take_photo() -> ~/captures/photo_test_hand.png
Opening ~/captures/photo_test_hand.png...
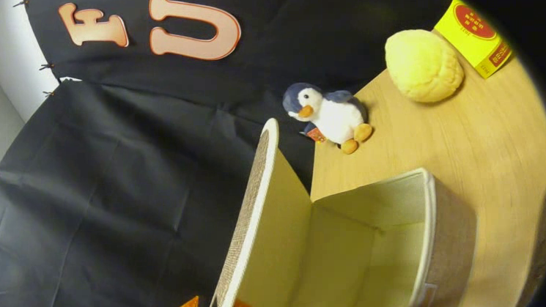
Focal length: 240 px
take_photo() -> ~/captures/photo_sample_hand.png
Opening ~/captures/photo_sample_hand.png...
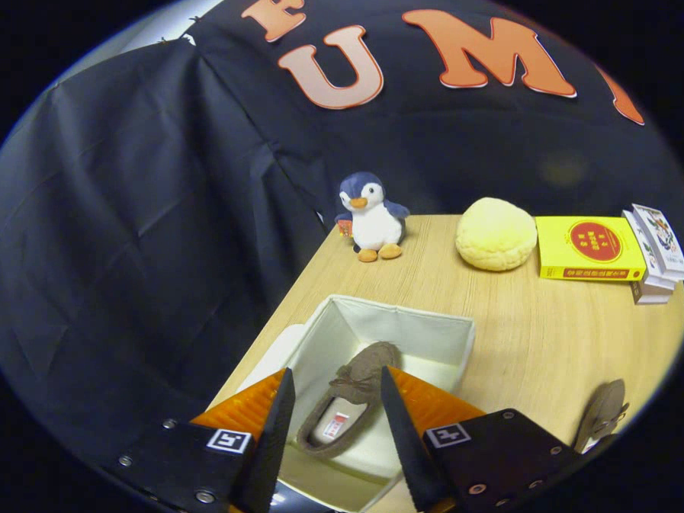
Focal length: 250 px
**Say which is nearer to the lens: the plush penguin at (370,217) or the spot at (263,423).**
the spot at (263,423)

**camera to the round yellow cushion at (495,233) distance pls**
approx. 15.0 inches

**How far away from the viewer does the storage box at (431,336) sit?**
approx. 10.8 inches

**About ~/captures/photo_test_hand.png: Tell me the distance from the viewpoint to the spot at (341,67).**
approx. 27.3 inches

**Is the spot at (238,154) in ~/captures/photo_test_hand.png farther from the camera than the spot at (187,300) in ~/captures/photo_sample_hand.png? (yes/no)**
yes

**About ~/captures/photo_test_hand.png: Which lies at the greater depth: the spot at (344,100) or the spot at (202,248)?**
the spot at (202,248)

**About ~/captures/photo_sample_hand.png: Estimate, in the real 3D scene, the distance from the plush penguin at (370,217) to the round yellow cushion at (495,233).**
approx. 10.4 inches

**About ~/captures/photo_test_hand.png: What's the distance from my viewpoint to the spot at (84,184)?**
approx. 28.0 inches

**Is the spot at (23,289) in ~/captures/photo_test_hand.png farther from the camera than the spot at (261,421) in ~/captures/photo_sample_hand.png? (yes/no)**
yes

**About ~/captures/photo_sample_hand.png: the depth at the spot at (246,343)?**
approx. 32.9 inches

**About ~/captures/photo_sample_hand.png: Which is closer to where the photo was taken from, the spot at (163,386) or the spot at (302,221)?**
the spot at (163,386)

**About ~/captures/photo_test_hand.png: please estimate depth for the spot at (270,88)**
approx. 34.4 inches

